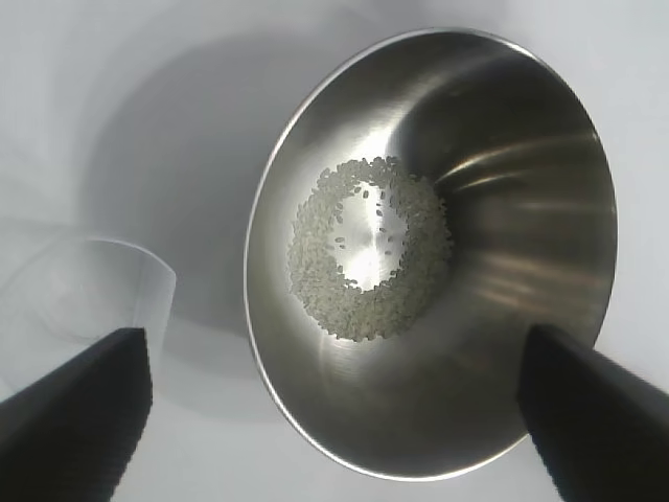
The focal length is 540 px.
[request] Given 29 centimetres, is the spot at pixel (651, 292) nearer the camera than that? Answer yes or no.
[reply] no
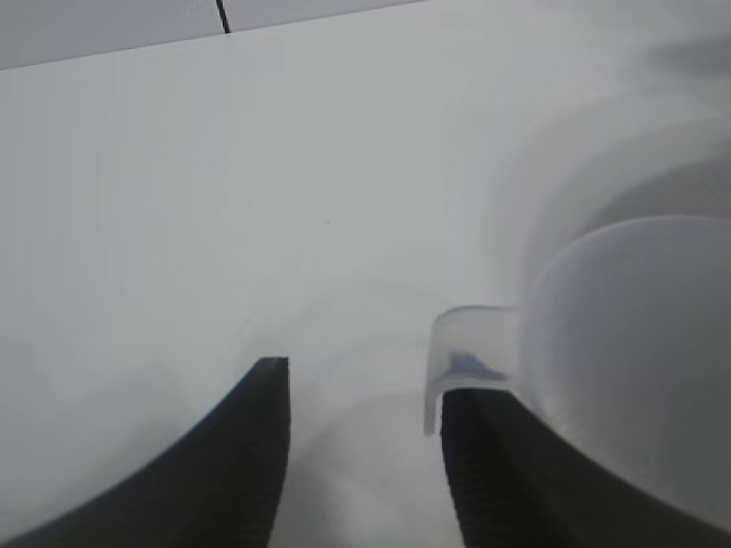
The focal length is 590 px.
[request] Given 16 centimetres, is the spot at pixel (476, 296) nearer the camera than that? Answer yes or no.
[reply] no
